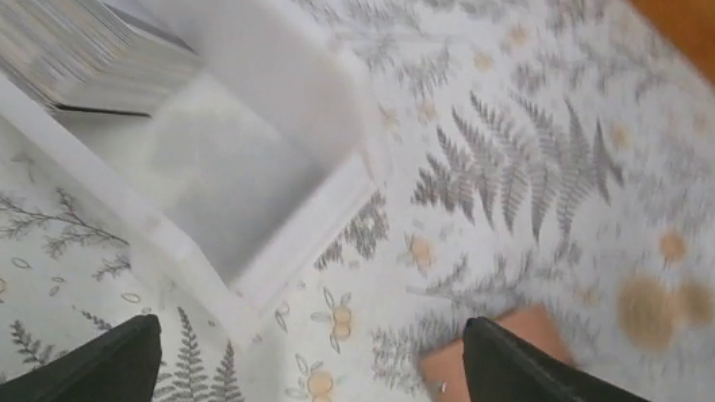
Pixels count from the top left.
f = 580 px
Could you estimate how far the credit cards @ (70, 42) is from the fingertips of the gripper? 16.1cm
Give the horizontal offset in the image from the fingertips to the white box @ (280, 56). 1.7cm left
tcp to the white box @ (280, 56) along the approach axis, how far 16.1cm
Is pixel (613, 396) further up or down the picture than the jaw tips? down
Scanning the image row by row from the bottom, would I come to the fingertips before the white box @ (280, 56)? yes
